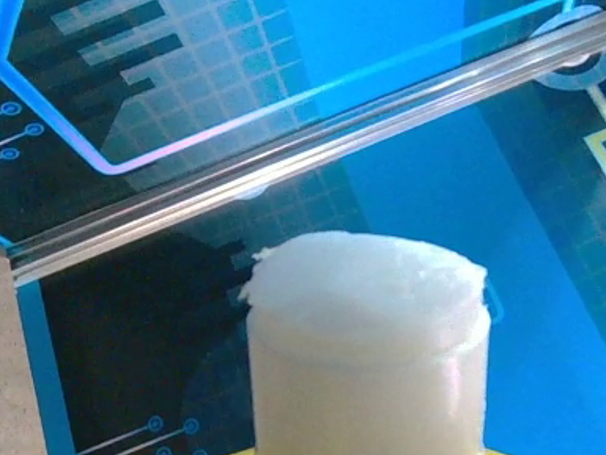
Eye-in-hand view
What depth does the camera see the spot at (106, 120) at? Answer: 662 mm
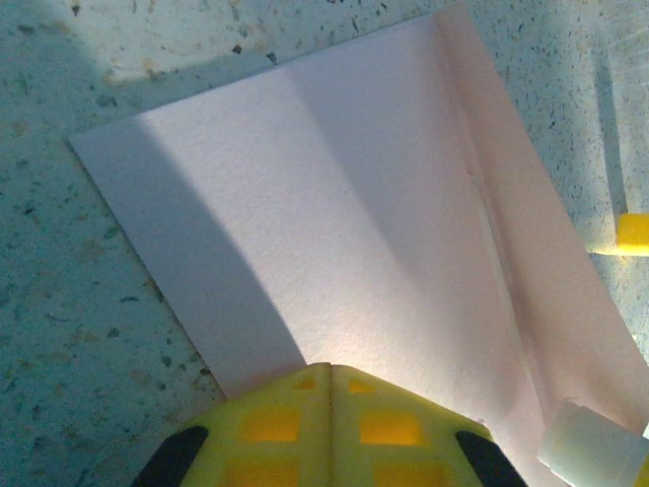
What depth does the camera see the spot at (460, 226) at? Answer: 134 mm
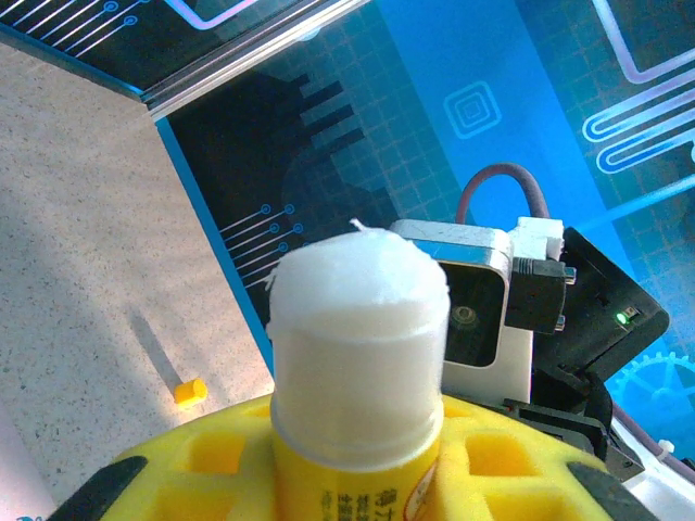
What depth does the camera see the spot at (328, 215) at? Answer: 736 mm
